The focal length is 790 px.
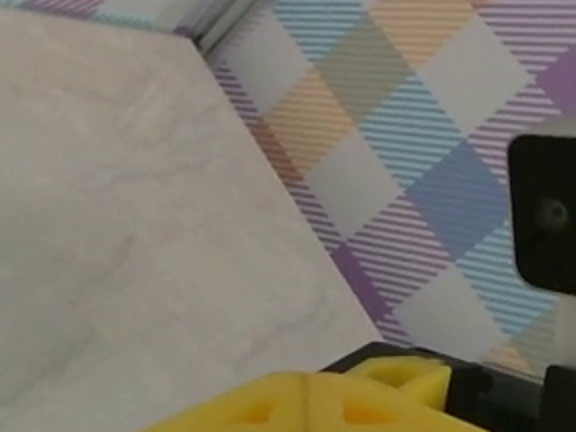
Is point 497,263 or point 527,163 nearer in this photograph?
point 527,163

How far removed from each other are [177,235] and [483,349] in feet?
1.077

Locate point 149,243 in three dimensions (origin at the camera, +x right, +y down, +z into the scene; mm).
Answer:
(-107, 19, 613)

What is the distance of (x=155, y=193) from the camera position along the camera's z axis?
0.659 meters

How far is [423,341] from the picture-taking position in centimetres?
81.2

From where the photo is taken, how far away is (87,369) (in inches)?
19.77

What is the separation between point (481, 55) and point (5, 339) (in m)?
0.509

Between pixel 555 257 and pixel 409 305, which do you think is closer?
pixel 555 257

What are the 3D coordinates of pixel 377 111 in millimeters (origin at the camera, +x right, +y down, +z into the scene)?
(95, -112, 825)

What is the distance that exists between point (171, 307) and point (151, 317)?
2.2cm

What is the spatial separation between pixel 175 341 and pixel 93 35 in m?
0.328

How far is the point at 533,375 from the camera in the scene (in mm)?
751

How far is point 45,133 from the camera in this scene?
60.9 centimetres

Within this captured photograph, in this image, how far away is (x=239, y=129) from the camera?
2.698ft

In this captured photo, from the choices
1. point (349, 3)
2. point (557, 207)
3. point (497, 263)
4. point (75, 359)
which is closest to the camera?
point (557, 207)

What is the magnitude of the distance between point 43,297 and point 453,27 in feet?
1.566

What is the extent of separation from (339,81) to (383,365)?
676 mm

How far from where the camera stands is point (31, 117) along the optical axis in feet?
1.998

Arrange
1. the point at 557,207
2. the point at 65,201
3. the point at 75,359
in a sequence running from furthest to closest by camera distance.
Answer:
the point at 65,201, the point at 75,359, the point at 557,207

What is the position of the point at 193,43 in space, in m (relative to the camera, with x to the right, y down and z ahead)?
(-0.107, -0.195, 0.872)

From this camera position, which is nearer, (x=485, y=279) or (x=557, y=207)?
(x=557, y=207)

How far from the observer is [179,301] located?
1.965 feet

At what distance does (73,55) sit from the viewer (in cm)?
69.7
